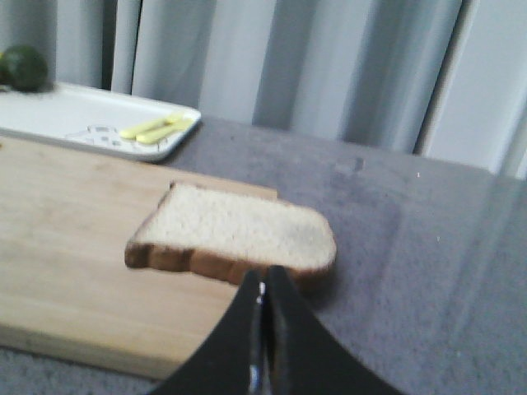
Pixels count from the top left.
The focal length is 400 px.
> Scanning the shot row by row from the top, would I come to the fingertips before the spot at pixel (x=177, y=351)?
Yes
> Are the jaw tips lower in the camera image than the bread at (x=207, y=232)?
Yes
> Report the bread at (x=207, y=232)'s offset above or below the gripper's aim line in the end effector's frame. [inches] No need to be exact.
Down: 2 inches
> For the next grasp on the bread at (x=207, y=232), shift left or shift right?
Left
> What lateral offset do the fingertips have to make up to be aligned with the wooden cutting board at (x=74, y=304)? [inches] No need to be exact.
Left: 4 inches
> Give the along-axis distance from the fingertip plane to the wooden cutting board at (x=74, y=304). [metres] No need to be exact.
0.08 metres
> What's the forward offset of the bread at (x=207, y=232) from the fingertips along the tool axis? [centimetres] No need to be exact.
15 centimetres
